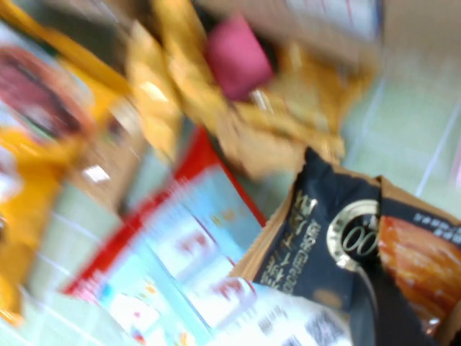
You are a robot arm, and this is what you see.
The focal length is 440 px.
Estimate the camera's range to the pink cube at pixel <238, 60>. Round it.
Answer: roughly 31 cm
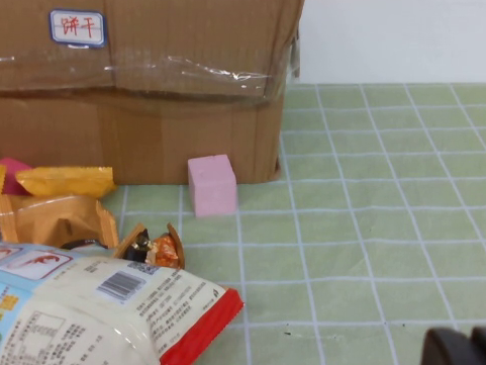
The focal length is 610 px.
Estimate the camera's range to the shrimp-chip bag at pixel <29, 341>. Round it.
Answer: roughly 35 cm
